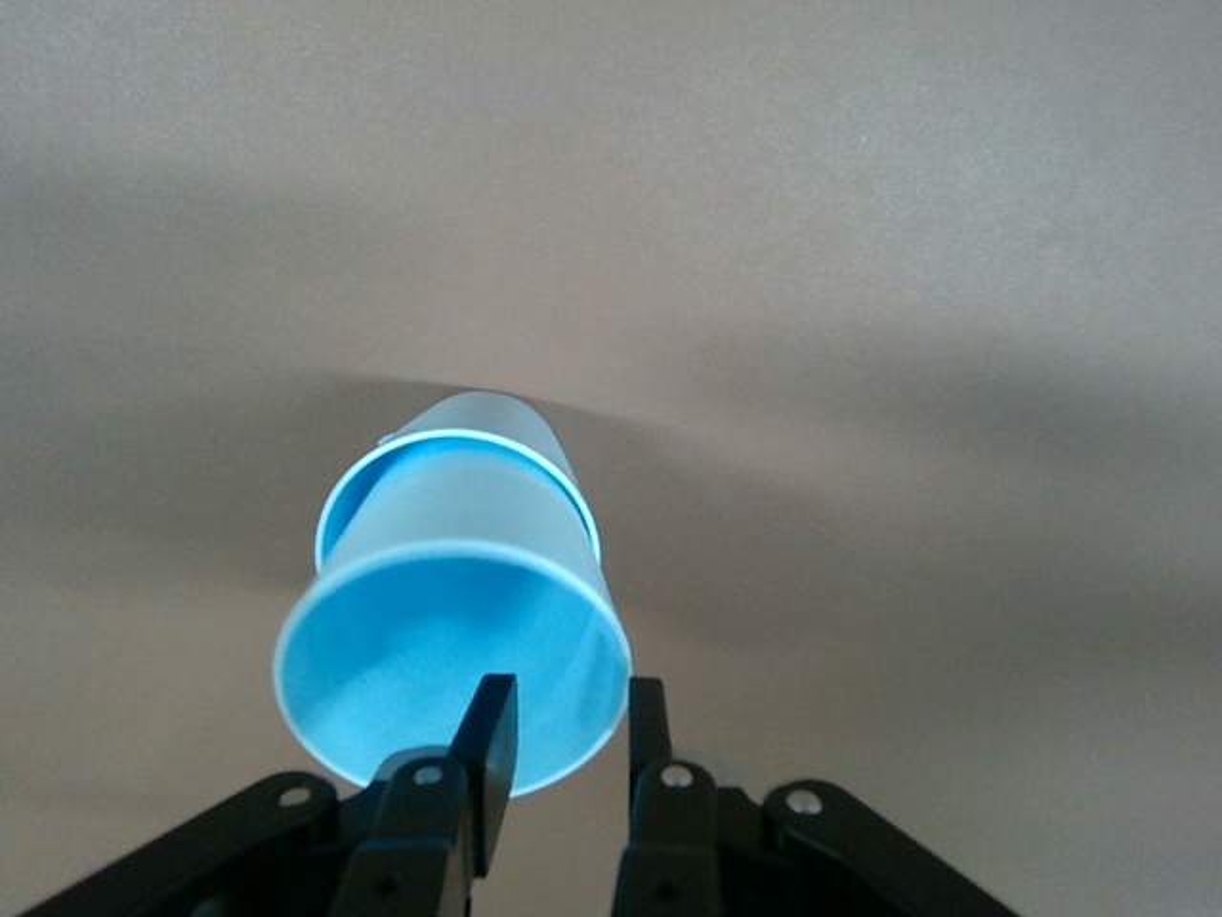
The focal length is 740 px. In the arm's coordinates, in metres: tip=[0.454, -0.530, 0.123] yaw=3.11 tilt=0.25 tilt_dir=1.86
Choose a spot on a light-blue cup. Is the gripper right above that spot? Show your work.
Light-blue cup: at (455, 545)
Where the gripper would land: (568, 687)
Error right in the image ~ -0.022 m
Error up in the image ~ 0.049 m
Image right, in the arm's axes = (cos(yaw), sin(yaw)) = (cos(3.11), sin(3.11)) = (-1.000, 0.032)
Image up, in the arm's axes = (-sin(yaw), cos(yaw)) = (-0.032, -1.000)
Move = error right * image right + error up * image up = -0.022 * (-1.000, 0.032) + 0.049 * (-0.032, -1.000) = (0.020, -0.050) m
Target = tip + move = (0.454, -0.530) + (0.020, -0.050) = (0.474, -0.580) m
Distance to move = sqrt(0.020**2 + (-0.050)**2) = 0.054 m
Lined up (within 0.02 m)? 0.054 >= 0.02, so no
